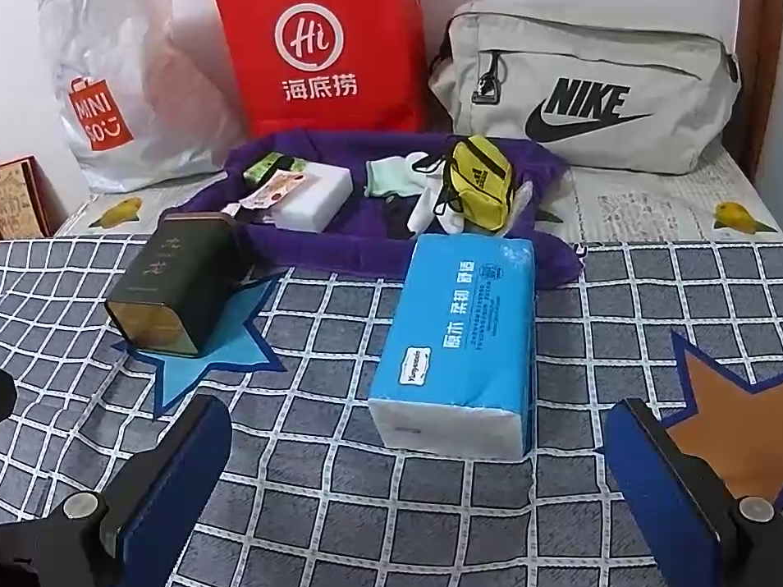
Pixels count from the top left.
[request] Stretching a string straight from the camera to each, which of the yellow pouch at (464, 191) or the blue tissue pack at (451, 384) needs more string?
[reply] The yellow pouch
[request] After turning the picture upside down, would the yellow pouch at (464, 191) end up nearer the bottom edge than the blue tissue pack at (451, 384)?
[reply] Yes
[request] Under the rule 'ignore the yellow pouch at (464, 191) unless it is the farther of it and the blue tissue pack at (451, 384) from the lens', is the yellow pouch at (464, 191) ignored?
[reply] No
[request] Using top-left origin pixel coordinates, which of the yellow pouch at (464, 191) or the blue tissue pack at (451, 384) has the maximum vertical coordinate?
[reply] The blue tissue pack
